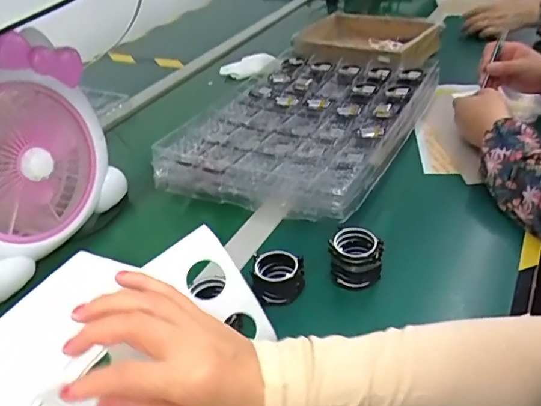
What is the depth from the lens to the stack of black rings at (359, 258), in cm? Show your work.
Edge pixels: (356, 226), (356, 290)
True size across the line of sight: about 6.9 cm
Size in pixels = 290 - 226 = 64 px
Focal length: about 480 px
Distance from the camera = focal length * true size / size in pixels = 480 * 6.9 / 64 = 51.8 cm
